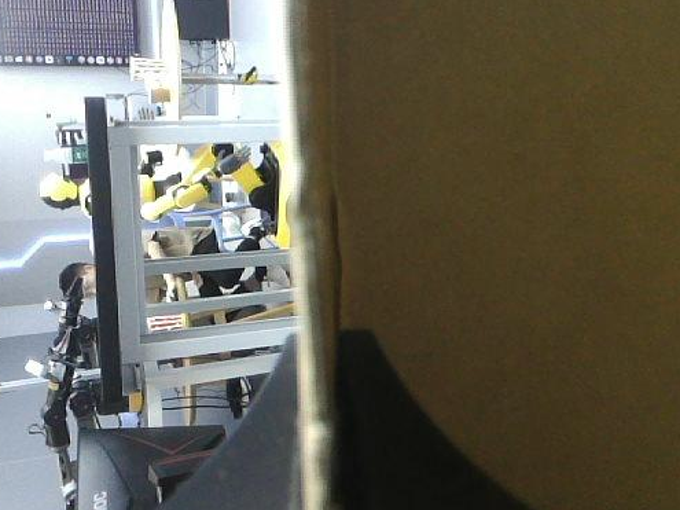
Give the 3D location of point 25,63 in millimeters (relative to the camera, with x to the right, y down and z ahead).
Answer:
(-2402, -1461, 5084)

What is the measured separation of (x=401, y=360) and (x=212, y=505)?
4.30 inches

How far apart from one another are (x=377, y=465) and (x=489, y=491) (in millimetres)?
12

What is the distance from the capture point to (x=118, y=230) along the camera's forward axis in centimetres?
166.1

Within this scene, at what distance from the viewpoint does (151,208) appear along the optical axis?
337.4 cm

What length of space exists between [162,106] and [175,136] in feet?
6.244

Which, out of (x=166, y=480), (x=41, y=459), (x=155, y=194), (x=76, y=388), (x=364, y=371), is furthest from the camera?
(x=41, y=459)

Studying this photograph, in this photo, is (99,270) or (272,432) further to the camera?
(99,270)

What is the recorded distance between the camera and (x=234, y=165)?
3443mm

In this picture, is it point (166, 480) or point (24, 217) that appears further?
point (24, 217)

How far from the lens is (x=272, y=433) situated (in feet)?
0.280

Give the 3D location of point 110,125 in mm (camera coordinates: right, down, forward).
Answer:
(-549, -310, 1602)

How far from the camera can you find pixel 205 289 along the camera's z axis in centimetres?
341.0

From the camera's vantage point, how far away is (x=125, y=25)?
5.279 m

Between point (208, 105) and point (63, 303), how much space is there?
3.022 meters

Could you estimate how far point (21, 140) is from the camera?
16.952 feet

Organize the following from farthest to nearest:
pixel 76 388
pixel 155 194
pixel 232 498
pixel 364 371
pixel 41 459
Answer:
1. pixel 41 459
2. pixel 155 194
3. pixel 76 388
4. pixel 364 371
5. pixel 232 498

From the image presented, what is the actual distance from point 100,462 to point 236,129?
0.891 metres

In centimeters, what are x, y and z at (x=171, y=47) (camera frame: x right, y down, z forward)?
(-83.9, -103.2, 330.0)

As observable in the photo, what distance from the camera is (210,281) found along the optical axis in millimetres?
3413

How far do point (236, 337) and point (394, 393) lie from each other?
1.808 m

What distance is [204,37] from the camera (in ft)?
17.347
